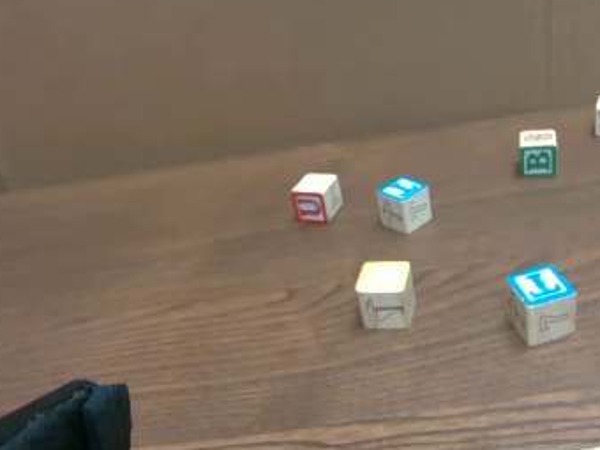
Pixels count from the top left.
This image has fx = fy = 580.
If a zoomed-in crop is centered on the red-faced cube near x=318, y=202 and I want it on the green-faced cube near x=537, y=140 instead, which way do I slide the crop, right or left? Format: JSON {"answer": "right"}
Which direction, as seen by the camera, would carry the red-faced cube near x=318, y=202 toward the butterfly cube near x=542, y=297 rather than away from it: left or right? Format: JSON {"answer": "right"}
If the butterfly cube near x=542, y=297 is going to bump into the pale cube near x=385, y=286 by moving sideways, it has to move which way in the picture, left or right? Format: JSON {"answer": "left"}
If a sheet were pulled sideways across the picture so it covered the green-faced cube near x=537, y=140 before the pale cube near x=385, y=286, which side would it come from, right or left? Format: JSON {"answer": "right"}
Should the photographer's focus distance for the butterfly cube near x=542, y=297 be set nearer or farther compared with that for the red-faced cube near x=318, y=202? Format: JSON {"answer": "nearer"}
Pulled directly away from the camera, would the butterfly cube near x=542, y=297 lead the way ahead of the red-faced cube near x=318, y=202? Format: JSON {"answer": "no"}
